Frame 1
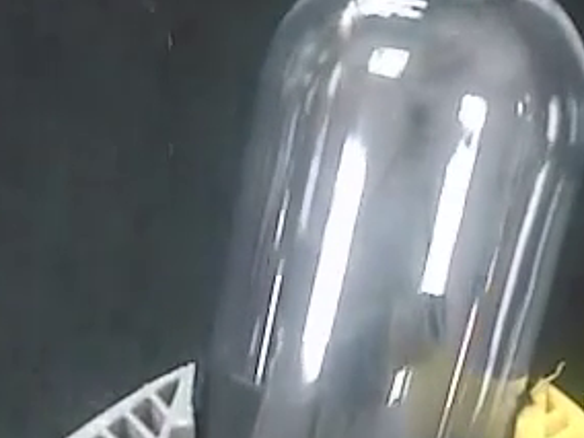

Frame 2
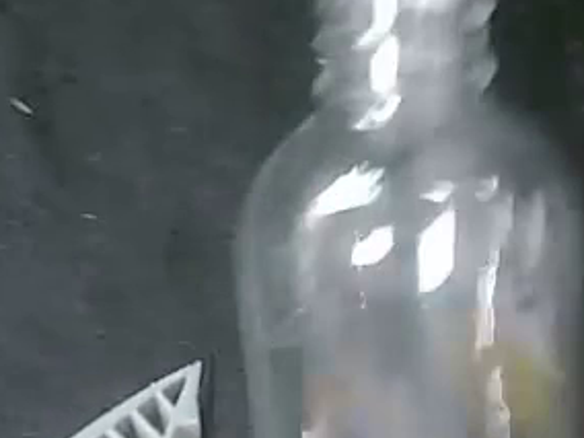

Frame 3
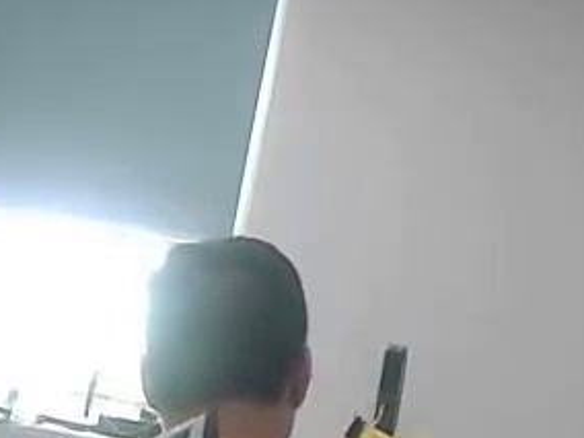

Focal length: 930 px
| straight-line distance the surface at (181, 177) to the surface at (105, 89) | 11.6 inches |
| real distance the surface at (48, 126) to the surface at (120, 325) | 19.3 inches |
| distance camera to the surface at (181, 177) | 81.3 inches |
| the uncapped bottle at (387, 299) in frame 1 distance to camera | 4.4 inches |
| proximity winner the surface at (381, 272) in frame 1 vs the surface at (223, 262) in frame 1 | the surface at (381, 272) in frame 1 |
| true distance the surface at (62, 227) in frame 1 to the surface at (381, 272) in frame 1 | 3.8 inches |
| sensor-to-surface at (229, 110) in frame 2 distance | 5.4 inches |
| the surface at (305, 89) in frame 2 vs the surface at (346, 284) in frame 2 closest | the surface at (346, 284) in frame 2 |
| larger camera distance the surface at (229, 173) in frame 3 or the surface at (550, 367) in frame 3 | the surface at (229, 173) in frame 3 |
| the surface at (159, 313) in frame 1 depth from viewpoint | 7.1 inches |
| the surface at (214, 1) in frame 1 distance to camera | 6.9 inches |
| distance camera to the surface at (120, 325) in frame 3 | 83.1 inches |
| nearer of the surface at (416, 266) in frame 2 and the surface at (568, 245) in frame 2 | the surface at (416, 266) in frame 2 |
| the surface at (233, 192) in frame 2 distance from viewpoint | 5.6 inches |
